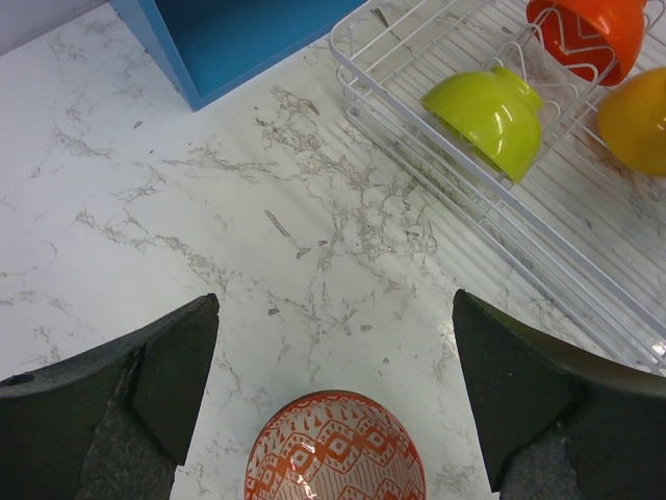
Q1. To get my fingers lined up with the glossy red-orange bowl @ 614,20, which way and how far do I move sideways in cm?
A1. Measured sideways from the fingers, the position of the glossy red-orange bowl @ 614,20 is 22.4 centimeters to the right.

Q2. Sideways move to line up with the yellow bowl @ 632,114, please. I need it in cm.
A2. The TCP must translate sideways to align with the yellow bowl @ 632,114, by 27.5 centimeters to the right.

Q3. Relative to my gripper, is the lime-green bowl @ 489,108 on the left or the right?
A3. To bring the tool in line with the lime-green bowl @ 489,108, nudge it right.

Q4. In gripper-forward terms, how far away is the lime-green bowl @ 489,108 from the tips in cm?
A4. Looking down the gripper's axis, the fingertips are behind the lime-green bowl @ 489,108 by 19.6 centimeters.

